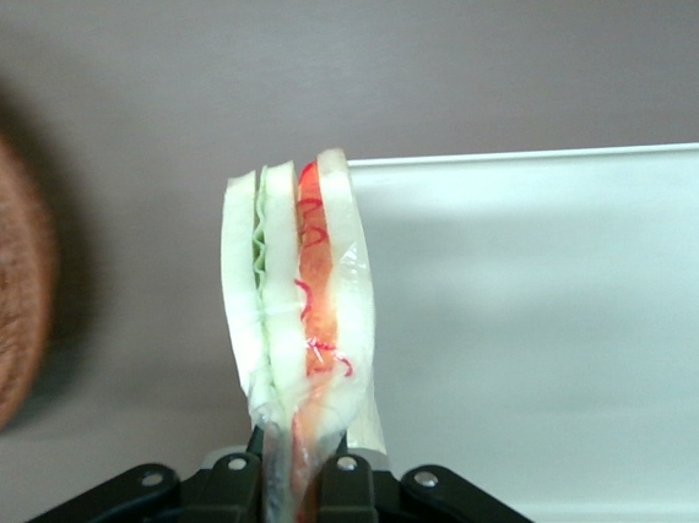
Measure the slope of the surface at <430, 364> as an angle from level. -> 0 degrees.
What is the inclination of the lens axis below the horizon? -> 76 degrees.
